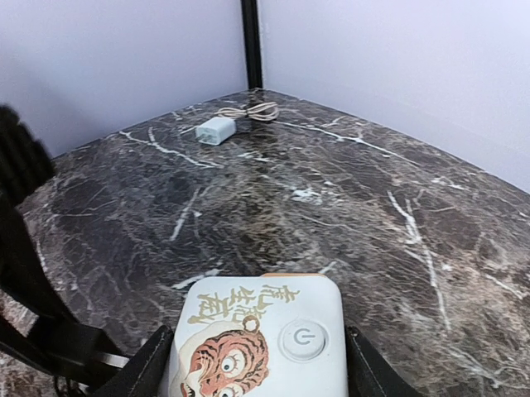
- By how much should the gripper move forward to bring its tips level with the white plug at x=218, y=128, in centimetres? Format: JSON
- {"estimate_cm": 33.7}
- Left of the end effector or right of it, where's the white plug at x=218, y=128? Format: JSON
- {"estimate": "left"}
